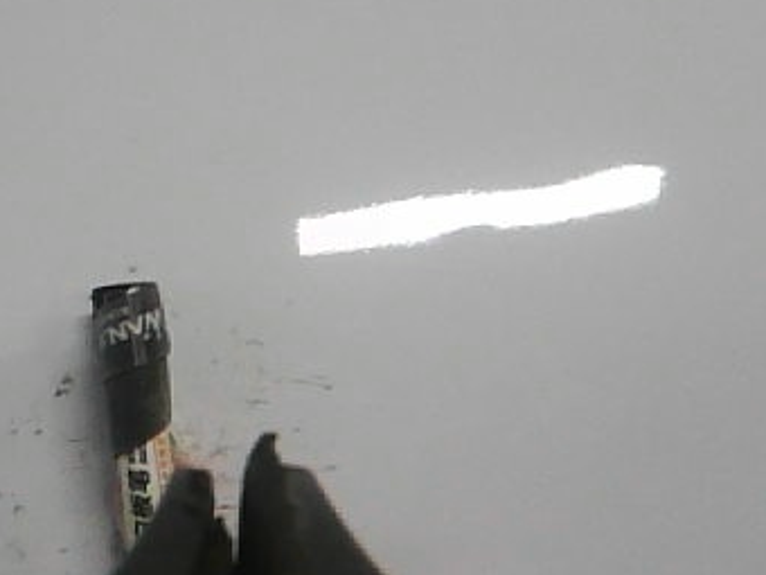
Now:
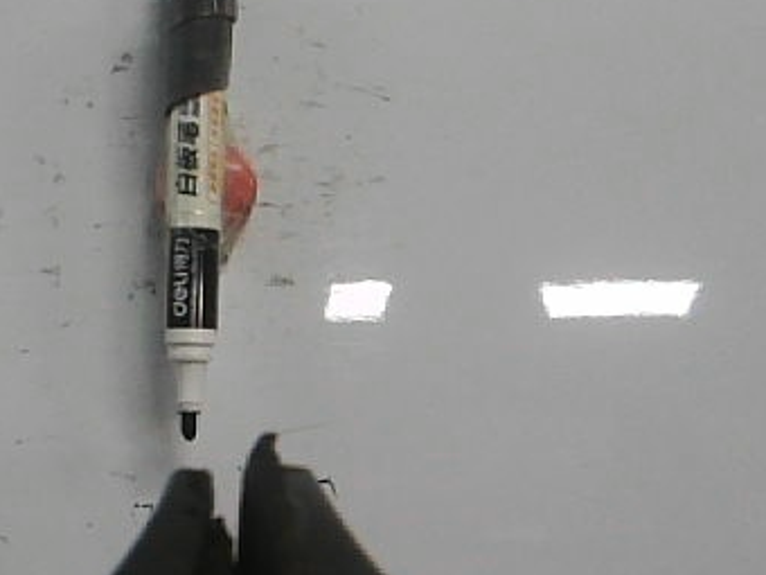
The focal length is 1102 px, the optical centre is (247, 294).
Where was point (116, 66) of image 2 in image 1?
[58, 390]
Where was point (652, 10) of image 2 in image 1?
[577, 266]
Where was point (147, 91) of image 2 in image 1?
[91, 410]
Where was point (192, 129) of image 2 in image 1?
[142, 476]
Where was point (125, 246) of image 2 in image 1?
[92, 566]
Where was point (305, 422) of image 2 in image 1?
out of view
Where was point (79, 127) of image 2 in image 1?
[31, 456]
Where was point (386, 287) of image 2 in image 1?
hidden
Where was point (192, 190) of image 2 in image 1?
hidden
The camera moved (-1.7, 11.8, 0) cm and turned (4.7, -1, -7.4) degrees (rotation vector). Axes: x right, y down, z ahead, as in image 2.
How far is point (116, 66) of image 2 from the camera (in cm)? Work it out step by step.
Match in image 1: (58, 390)
Lens distortion: small
Without the rotation = (58, 390) rotated by (-4.7, 1, 7.4) degrees = (59, 457)
Disparity in y = 457 - 66 = 391 px
Pixels from centre = 457 - 294 = 163 px
Depth = (focal length * move down - pixels from centre * move ahead) / disparity = (1102 * 11.8 - 163 * 0) / 391 = (13003.6 - 0) / 391 = 13003.6 / 391 = 33.3 cm
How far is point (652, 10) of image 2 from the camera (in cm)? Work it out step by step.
Match in image 1: (577, 266)
Lens distortion: small
Without the rotation = (577, 266) rotated by (-4.7, 1, 7.4) degrees = (594, 401)
Disparity in y = 401 - 10 = 391 px
Pixels from centre = 401 - 294 = 107 px
Depth = (focal length * move down - pixels from centre * move ahead) / disparity = (1102 * 11.8 - 107 * 0) / 391 = (13003.6 - 0) / 391 = 13003.6 / 391 = 33.3 cm
